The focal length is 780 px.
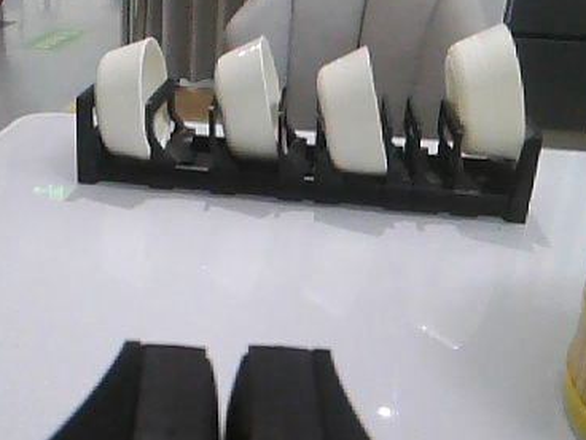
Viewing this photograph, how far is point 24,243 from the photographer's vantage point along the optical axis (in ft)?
1.92

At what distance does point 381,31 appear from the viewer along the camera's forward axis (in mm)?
1515

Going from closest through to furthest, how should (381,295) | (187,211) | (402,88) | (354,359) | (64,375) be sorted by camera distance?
(64,375) < (354,359) < (381,295) < (187,211) < (402,88)

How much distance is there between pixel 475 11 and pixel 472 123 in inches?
32.23

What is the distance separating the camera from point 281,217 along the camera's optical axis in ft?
2.20

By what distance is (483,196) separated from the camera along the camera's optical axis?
69.6cm

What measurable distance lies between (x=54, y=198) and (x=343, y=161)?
257 mm

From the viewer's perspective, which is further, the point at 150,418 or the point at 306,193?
the point at 306,193

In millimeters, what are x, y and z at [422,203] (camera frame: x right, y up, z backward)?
(113, 15, -700)

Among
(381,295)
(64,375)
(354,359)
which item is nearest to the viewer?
(64,375)

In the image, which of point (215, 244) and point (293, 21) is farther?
point (293, 21)

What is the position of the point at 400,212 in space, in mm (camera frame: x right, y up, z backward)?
(95, 6, -704)

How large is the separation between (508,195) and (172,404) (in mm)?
633

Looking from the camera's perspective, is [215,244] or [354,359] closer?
[354,359]

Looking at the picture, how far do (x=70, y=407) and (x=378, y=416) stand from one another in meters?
0.17

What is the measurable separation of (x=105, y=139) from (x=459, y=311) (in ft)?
1.16

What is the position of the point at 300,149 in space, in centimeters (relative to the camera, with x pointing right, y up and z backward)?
(0.7, 6.9, -76.0)

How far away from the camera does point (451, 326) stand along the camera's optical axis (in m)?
0.53

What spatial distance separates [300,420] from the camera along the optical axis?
0.10 meters

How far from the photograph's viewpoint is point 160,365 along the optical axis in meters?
0.10

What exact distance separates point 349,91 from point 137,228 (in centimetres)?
21.8

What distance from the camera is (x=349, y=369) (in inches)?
18.44

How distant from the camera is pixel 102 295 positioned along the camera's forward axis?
520 millimetres
